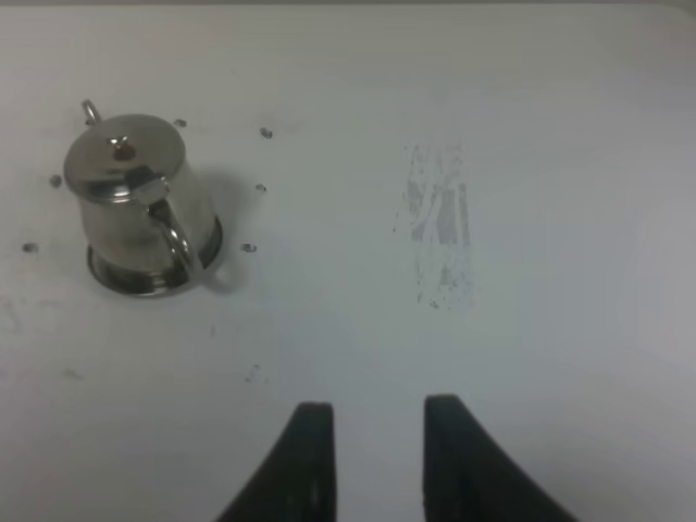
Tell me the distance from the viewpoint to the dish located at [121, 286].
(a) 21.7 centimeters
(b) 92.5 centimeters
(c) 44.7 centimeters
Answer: (c) 44.7 centimeters
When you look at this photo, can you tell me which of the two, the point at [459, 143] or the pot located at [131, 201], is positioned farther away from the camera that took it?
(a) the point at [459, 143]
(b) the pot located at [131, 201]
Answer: (a) the point at [459, 143]
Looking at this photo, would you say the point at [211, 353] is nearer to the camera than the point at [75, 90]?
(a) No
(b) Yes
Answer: (b) Yes
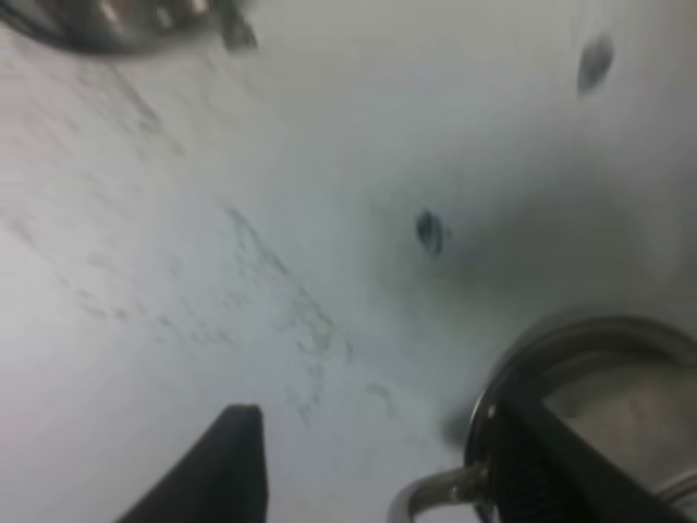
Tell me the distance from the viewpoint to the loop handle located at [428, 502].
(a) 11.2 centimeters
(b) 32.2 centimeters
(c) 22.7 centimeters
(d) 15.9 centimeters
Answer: (c) 22.7 centimeters
